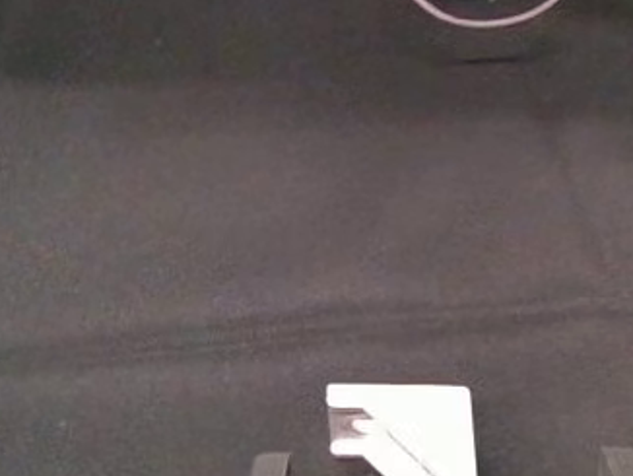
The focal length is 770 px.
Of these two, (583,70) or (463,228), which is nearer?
(463,228)

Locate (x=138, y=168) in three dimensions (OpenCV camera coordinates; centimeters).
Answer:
(-7.1, -2.9, 31.7)

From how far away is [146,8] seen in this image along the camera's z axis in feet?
1.244

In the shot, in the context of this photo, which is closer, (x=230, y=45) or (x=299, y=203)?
(x=299, y=203)

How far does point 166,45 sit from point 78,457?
7.73 inches

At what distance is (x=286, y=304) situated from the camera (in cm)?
27.4

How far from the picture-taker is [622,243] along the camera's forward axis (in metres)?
0.280

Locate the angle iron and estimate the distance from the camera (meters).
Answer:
(410, 465), 0.222 meters

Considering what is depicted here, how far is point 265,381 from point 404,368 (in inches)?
1.83

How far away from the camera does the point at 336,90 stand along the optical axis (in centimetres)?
33.8

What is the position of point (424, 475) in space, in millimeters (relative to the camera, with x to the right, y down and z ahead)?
(31, 68, 220)

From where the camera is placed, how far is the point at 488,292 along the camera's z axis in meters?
0.271

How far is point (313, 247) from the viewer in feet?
0.946

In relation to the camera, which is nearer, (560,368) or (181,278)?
(560,368)

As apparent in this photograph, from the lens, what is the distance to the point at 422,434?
0.204m

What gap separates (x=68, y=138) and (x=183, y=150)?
1.94 inches

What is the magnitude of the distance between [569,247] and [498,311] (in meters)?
0.041

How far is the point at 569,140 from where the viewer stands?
1.027 ft
